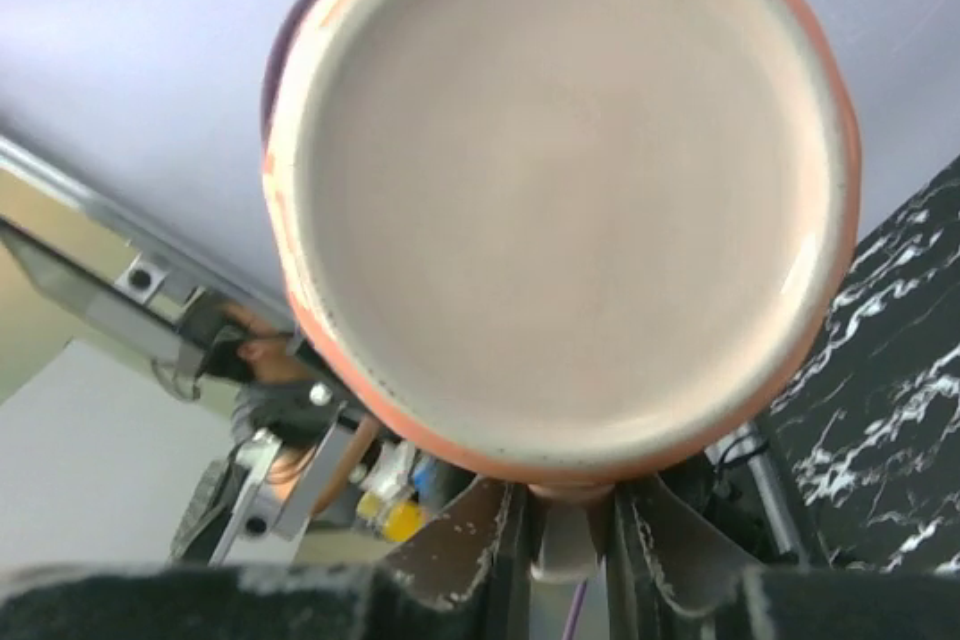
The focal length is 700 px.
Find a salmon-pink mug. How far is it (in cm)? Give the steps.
Pixel: (562, 172)
Edges: (269, 205), (857, 205)
Size in pixels = 857 − 269 = 588 px
Actual size ≈ 7.1 cm
Distance = focal length × actual size / size in pixels = 700 × 7.1 / 588 = 8.5 cm
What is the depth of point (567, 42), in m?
0.084
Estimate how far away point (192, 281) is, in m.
0.789
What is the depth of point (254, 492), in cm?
69.0
